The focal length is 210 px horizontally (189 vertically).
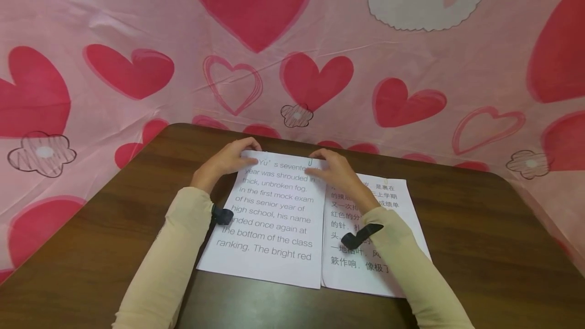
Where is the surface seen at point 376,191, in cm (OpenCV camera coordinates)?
(20.7, 7.7, 52.6)

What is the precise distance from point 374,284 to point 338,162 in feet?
0.82

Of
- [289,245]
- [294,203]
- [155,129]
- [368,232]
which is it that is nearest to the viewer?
[368,232]

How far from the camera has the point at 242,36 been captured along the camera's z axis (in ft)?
1.41

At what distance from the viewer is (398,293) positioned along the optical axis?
1.172 ft

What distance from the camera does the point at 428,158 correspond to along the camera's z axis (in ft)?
2.06

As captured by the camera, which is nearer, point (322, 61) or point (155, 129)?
point (322, 61)

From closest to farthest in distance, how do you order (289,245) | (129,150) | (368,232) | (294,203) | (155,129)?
(368,232)
(289,245)
(294,203)
(129,150)
(155,129)

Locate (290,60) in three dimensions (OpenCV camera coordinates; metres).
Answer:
(-0.005, -0.246, 0.453)

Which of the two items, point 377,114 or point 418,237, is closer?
point 418,237

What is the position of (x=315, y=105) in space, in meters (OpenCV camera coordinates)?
(0.057, -0.162, 0.535)

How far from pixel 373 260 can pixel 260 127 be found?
1.501 feet

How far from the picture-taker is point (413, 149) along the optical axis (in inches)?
23.74

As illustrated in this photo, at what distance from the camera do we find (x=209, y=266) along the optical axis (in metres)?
0.36

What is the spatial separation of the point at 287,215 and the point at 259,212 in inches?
2.37

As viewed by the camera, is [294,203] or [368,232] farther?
[294,203]

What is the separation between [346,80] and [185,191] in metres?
0.41

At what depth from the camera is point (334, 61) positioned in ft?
1.46

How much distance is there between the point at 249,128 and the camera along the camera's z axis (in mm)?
623

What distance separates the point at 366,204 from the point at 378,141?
0.907 feet

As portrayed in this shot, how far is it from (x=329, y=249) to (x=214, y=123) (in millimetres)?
482

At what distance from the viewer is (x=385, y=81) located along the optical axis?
18.39 inches

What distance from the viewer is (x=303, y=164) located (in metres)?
0.51
